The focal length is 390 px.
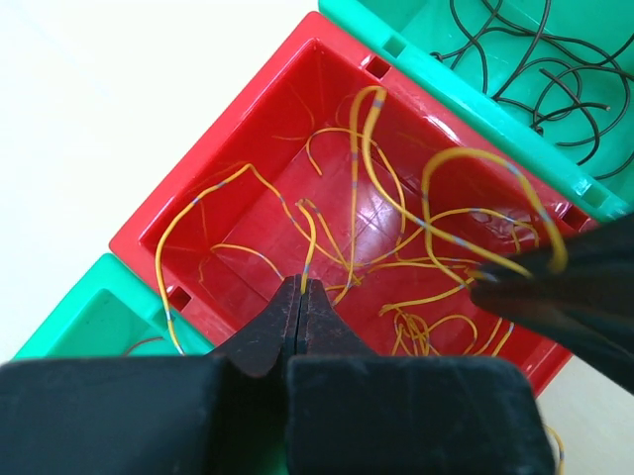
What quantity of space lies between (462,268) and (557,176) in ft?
0.26

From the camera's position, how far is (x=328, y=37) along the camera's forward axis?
0.14 metres

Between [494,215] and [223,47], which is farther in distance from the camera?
[223,47]

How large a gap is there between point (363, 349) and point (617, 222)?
70mm

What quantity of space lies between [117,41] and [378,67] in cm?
17.9

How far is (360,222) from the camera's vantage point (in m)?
0.21

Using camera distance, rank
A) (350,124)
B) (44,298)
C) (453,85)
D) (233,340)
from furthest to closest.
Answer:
(44,298)
(350,124)
(453,85)
(233,340)

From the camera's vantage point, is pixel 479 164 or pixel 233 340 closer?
pixel 233 340

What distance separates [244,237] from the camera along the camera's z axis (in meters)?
0.21

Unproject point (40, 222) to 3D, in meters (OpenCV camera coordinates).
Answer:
(-0.166, -0.012, 0.227)

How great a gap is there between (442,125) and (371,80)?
3.1 cm

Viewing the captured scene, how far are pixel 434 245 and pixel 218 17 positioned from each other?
0.18 m

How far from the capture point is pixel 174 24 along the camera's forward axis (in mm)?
232

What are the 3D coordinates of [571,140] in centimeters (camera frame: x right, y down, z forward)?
(13.8, -5.7, 21.1)

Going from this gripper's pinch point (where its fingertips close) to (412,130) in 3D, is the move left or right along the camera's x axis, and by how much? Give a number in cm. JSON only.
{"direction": "right", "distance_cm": 4.3}

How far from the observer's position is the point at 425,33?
0.712 feet

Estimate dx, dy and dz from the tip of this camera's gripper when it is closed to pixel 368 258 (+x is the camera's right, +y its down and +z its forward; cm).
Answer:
(3.1, -0.8, 5.7)

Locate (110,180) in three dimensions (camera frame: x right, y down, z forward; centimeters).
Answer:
(-12.3, -3.7, 22.7)

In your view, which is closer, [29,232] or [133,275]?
[133,275]

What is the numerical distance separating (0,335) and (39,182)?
0.09 meters

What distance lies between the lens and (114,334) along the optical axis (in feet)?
0.56

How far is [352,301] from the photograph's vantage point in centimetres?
20.6

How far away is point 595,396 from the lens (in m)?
0.20

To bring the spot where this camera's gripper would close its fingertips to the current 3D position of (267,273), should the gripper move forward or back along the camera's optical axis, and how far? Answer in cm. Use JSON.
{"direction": "forward", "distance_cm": 6.1}

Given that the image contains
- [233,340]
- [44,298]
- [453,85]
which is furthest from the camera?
[44,298]

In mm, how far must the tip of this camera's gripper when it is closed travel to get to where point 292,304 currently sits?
38

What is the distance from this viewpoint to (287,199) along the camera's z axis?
21.3cm
